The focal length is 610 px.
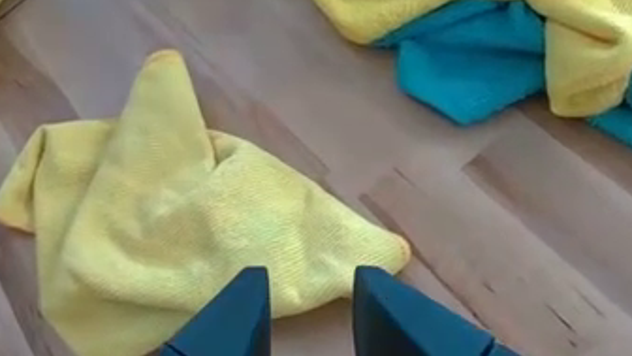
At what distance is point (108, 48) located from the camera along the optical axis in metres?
0.394

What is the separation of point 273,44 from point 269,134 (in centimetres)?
6.5

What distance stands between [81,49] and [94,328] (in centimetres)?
20.4

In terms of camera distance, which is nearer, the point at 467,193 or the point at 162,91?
the point at 467,193

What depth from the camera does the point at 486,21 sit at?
1.029 feet

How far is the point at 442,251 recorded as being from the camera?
287mm

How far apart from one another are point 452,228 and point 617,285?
0.234 ft

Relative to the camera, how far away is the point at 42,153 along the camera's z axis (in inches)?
13.37

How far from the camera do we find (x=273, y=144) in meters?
0.333

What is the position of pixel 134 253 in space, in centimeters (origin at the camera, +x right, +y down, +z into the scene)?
(-8.6, 3.5, 28.1)

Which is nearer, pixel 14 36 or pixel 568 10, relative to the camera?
pixel 568 10

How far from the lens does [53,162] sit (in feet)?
1.085

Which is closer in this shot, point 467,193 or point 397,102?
point 467,193

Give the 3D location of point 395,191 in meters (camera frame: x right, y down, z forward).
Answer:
(0.039, 0.007, 0.306)

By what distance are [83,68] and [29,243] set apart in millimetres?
124

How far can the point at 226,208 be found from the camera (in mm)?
279

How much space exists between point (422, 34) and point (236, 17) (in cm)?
12.4

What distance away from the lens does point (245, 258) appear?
0.267m

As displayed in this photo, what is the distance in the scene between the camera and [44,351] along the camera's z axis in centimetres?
29.6

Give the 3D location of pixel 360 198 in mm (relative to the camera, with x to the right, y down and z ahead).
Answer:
(21, 10, 308)

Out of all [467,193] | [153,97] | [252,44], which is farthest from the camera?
[252,44]

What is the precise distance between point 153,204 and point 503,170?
0.170 metres

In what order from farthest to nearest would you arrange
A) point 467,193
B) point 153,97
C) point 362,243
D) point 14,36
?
point 14,36 > point 153,97 > point 467,193 > point 362,243
